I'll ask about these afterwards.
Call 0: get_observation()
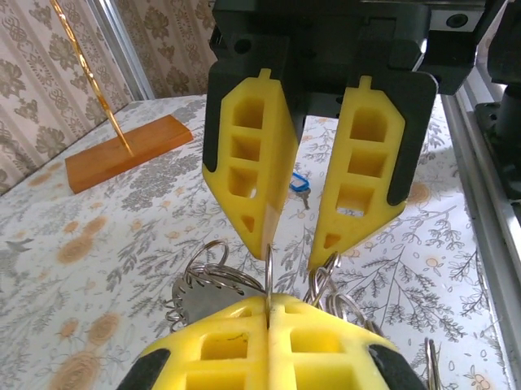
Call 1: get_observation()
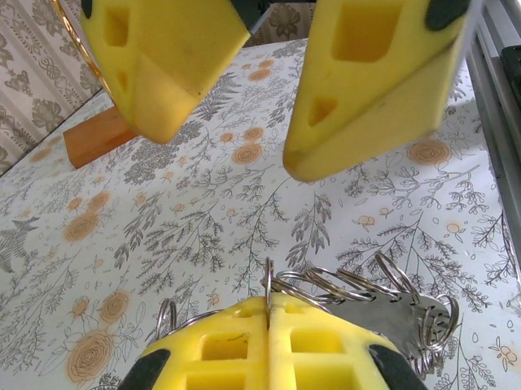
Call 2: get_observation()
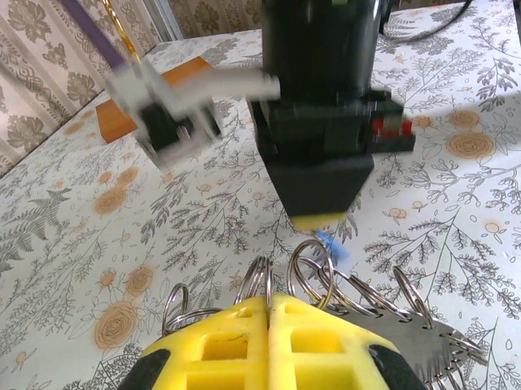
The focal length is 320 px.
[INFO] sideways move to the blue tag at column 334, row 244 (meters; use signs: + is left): -0.057
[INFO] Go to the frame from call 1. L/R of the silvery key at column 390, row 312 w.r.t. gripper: right
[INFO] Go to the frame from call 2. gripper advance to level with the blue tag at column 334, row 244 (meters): 0.151
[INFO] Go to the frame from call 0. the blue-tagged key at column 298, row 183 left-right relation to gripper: right
